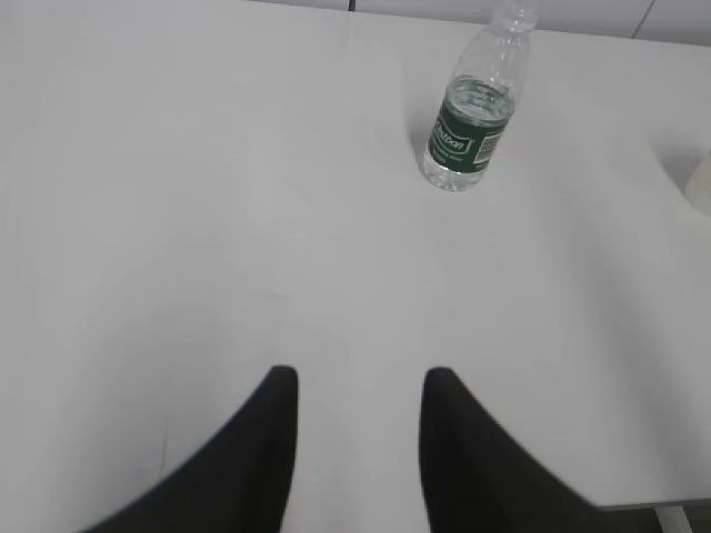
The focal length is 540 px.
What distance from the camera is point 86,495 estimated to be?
0.299 meters

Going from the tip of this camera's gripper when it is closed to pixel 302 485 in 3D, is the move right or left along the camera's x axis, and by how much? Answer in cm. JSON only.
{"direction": "left", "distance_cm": 3.3}

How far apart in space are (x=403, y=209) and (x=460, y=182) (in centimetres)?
5.6

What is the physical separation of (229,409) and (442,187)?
0.267 meters

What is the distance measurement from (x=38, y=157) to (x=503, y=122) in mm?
376

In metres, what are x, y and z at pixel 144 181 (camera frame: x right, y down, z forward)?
(-0.171, -0.054, 0.448)

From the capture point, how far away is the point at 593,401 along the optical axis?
0.379 m

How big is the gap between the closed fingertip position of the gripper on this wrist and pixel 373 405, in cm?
24.5

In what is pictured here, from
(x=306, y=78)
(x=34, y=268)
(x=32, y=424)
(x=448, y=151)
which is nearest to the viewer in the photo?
(x=32, y=424)

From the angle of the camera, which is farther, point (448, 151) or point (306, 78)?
point (306, 78)

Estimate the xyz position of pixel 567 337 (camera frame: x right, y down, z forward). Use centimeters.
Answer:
(15.8, 6.6, 41.0)

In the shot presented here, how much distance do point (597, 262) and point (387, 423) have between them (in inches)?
9.35

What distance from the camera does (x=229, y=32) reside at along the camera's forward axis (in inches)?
23.73

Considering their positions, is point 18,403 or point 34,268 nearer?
point 18,403

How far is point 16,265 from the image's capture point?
0.382 meters

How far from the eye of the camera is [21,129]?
46.3 centimetres

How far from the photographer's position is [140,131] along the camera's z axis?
484 millimetres

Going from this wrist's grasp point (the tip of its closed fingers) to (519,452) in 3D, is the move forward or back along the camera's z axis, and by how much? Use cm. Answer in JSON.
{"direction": "back", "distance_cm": 3.5}

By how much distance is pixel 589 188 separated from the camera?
1.711ft

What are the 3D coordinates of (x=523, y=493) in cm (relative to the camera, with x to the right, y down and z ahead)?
(2.3, 3.3, 7.4)

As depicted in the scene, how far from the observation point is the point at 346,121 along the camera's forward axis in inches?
21.04

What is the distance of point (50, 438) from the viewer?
0.315m

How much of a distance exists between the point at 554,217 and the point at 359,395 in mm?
253

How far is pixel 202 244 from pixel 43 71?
10.18 inches

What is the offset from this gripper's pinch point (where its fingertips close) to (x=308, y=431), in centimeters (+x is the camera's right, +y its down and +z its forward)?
(-3.1, 8.1, 21.8)

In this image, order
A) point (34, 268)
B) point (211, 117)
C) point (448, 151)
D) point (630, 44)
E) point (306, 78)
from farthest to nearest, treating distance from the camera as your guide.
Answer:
point (630, 44) → point (306, 78) → point (211, 117) → point (448, 151) → point (34, 268)

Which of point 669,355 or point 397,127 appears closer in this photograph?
point 669,355
